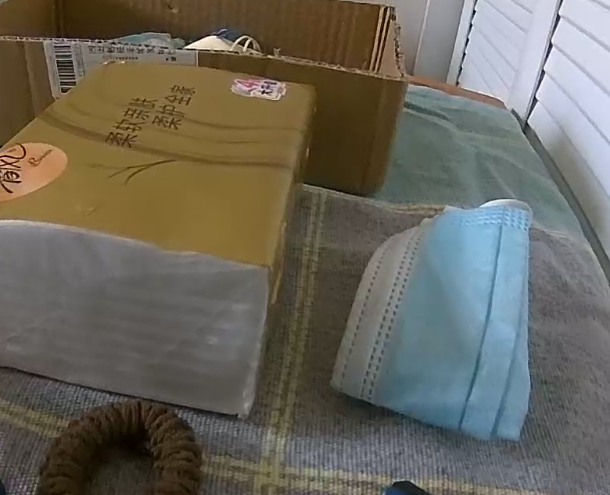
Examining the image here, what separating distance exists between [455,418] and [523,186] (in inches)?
7.89

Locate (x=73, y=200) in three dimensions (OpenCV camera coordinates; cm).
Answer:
(-5.9, -1.4, 14.2)

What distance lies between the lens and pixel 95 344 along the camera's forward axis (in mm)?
152

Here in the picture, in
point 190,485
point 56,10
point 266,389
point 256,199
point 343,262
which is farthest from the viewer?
point 56,10

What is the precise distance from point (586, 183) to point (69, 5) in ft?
1.179

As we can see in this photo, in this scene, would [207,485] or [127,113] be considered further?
[127,113]

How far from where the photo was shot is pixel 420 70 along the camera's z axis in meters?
0.970

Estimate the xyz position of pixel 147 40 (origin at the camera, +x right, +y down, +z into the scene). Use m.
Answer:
(-0.088, -0.128, 0.326)

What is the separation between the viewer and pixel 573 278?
0.244 meters

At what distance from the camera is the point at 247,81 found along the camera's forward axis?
0.224m

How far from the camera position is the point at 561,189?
0.360m

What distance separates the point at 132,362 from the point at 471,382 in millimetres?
96

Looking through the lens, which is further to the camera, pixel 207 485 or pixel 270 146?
pixel 270 146

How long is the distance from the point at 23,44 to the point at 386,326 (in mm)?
211

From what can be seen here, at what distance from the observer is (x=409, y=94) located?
1.348ft

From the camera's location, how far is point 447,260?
0.610ft

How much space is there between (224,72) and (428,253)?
0.112 metres

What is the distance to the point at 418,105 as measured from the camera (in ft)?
1.299

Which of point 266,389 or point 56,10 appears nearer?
point 266,389

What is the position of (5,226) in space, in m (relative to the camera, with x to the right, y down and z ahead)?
(-0.075, -0.008, 0.133)

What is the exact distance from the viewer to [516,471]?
16.2 centimetres

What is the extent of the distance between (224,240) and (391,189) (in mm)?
168

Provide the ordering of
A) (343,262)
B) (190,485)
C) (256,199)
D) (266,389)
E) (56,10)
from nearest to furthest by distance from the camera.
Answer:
(190,485)
(256,199)
(266,389)
(343,262)
(56,10)
